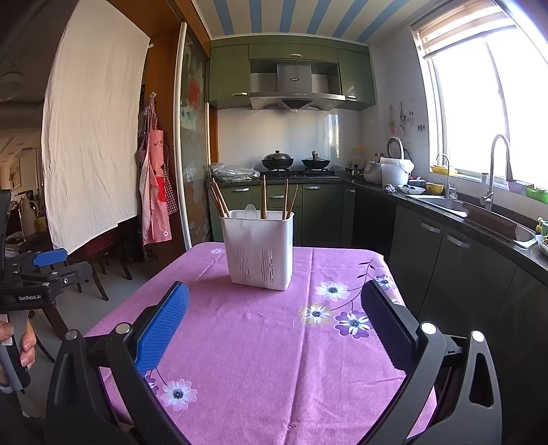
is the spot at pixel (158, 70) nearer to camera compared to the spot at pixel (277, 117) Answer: Yes.
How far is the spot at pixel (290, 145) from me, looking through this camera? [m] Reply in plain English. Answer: About 2.286 m.
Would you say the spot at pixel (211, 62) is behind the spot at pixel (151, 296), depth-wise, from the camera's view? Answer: Yes.
